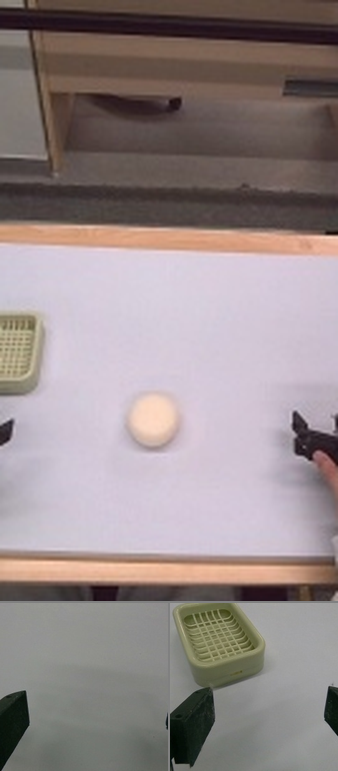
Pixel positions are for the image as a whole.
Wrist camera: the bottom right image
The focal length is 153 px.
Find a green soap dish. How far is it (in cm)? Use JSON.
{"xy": [220, 640], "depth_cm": 19.0}
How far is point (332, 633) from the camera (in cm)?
24.2
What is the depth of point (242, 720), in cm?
15.1
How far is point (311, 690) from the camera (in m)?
0.177
